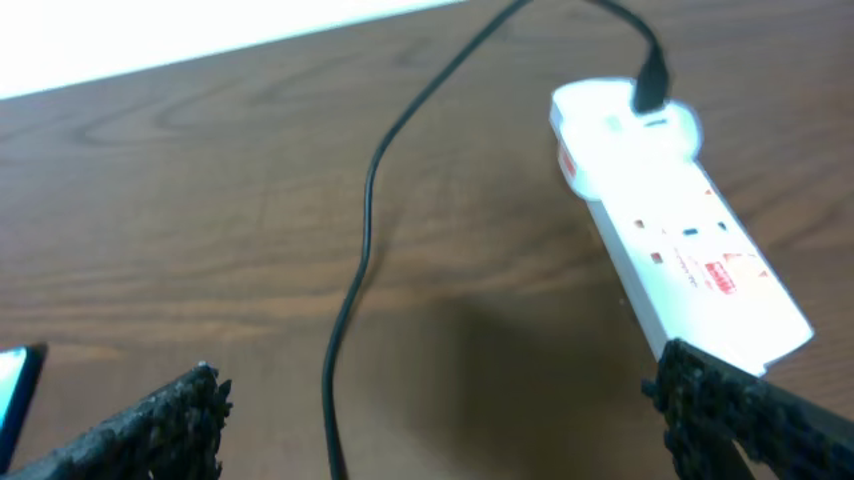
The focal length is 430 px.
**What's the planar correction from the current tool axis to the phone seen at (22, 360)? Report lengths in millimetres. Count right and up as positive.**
-253, -111

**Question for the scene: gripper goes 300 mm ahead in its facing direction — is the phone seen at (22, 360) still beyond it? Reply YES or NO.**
NO.

